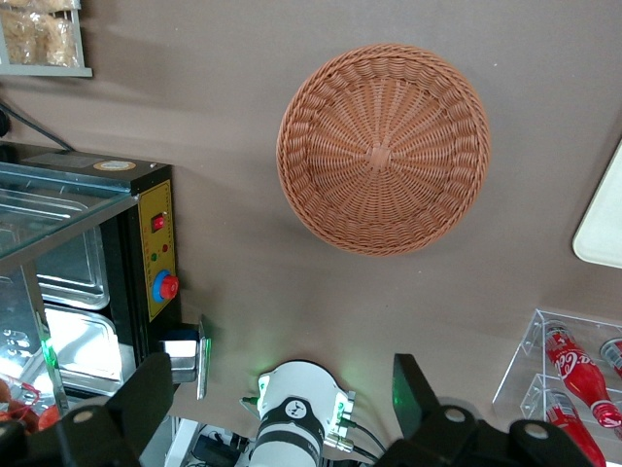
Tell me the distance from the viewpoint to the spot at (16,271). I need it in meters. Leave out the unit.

0.386

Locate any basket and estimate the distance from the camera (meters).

(384,151), 0.565 m

